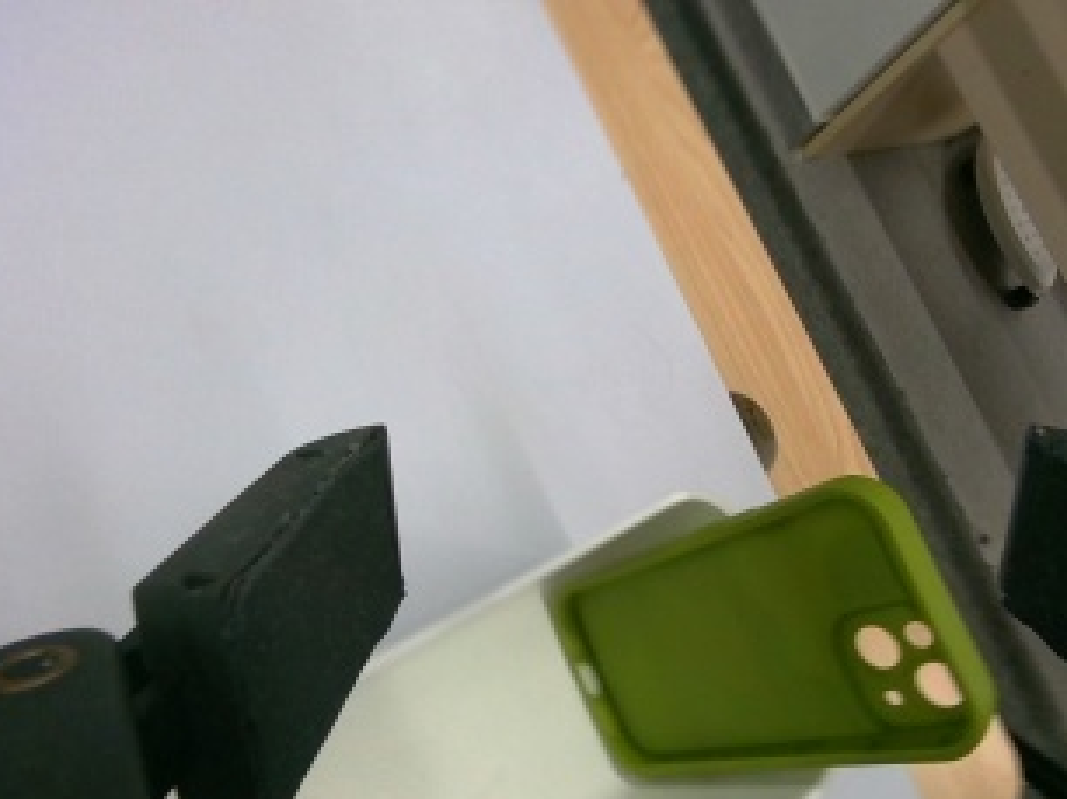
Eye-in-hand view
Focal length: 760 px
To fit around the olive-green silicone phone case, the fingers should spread 7.6 centimetres.
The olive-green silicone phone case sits 22.8 centimetres from the camera.
